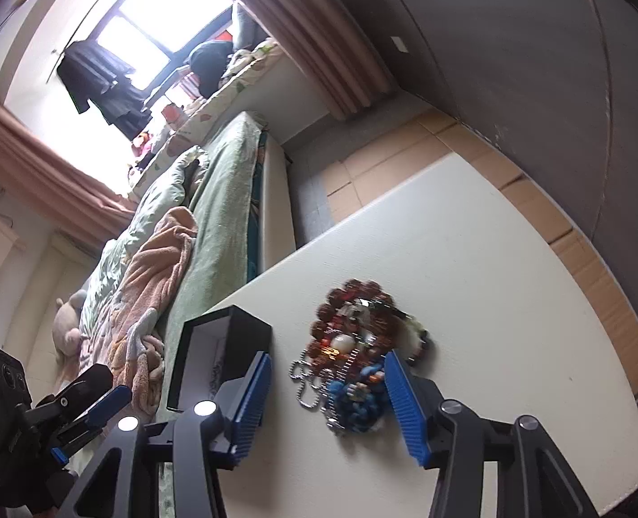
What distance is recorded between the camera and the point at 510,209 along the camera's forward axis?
200 millimetres

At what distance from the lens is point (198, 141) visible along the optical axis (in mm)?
1586

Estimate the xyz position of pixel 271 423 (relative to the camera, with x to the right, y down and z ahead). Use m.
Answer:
(-0.048, 0.161, 0.234)

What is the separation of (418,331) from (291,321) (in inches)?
5.71

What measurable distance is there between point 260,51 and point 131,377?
1.705 metres

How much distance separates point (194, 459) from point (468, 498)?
0.218 feet

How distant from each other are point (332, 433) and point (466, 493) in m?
0.186

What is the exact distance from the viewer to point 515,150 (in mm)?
668

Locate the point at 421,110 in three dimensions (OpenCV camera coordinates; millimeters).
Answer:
(513, -775, 1206)

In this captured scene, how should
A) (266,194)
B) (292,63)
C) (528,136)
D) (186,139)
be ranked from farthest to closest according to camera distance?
(186,139) → (292,63) → (266,194) → (528,136)

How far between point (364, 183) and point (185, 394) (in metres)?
1.039

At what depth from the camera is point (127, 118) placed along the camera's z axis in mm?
1613

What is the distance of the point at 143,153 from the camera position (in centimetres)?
210.4

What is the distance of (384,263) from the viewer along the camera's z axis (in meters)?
0.262

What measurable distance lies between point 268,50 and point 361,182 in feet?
3.345

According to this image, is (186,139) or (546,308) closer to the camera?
(546,308)

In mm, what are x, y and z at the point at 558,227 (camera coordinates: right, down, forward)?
(641, -104, 529)

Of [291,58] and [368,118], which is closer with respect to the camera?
[291,58]

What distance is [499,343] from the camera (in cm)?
15.8

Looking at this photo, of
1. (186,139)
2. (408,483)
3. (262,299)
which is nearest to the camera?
(408,483)

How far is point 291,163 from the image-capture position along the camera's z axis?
1664 mm

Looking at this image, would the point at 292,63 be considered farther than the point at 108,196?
No

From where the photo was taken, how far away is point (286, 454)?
205 millimetres
